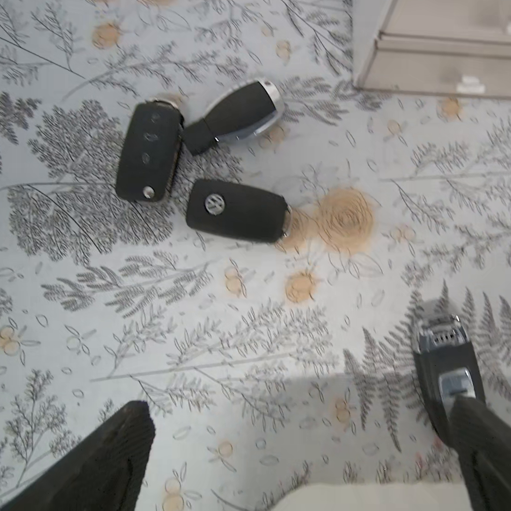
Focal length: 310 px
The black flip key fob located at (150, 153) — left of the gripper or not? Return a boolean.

true

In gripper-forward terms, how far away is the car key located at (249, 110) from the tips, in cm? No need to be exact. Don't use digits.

seventeen centimetres

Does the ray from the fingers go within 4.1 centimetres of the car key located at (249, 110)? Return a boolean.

false

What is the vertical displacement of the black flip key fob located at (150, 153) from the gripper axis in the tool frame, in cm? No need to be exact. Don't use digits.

up four centimetres

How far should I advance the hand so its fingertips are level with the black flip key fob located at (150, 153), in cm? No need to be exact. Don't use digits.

fourteen centimetres

